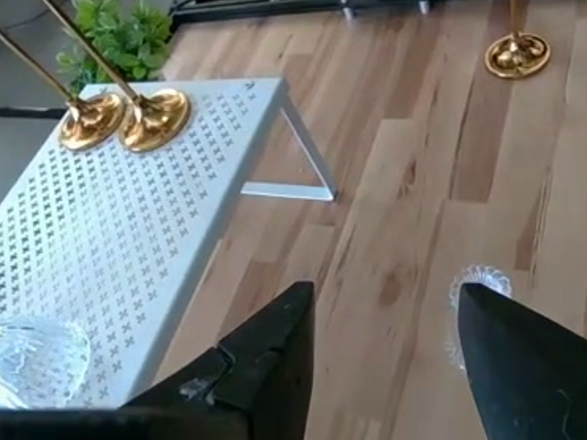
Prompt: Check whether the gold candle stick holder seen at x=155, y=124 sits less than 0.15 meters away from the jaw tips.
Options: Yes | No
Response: No

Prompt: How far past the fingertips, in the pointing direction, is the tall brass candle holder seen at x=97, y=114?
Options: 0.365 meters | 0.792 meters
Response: 0.365 meters

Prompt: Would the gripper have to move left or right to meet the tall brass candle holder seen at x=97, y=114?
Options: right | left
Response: left

